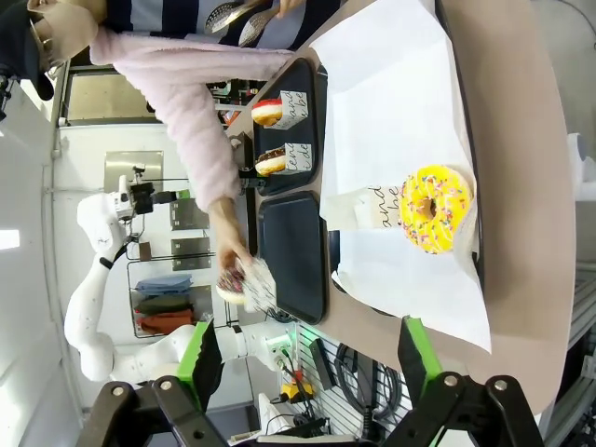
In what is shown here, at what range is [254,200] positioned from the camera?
962mm

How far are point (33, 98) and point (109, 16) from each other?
11.793ft

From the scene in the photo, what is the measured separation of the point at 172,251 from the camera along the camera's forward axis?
406.9cm

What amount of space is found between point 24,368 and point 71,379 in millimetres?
1192

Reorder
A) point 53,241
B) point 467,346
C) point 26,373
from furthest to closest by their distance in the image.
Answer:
point 53,241, point 26,373, point 467,346

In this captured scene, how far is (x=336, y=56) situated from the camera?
486mm

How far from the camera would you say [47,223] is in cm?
327.1

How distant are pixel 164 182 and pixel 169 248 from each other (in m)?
0.826

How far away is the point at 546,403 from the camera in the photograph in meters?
0.233

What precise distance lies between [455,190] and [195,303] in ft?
14.161

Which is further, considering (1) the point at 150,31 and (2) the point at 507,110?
(1) the point at 150,31

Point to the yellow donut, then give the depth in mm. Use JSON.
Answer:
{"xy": [434, 207], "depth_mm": 344}

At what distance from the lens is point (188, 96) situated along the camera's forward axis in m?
0.706

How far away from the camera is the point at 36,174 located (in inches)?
118.27

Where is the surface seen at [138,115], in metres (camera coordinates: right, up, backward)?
(-2.020, 1.450, -3.751)

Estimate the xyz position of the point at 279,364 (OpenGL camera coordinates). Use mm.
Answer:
(-65, -466, -1105)

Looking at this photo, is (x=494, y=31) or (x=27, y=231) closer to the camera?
(x=494, y=31)

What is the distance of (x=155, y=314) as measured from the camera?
4.011 metres
